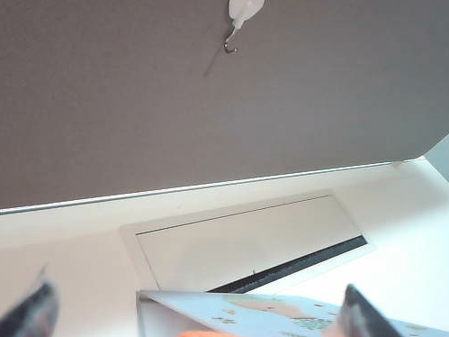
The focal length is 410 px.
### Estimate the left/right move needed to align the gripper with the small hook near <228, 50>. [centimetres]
Right by 0.2 cm

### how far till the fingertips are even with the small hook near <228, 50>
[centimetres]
25.1 cm

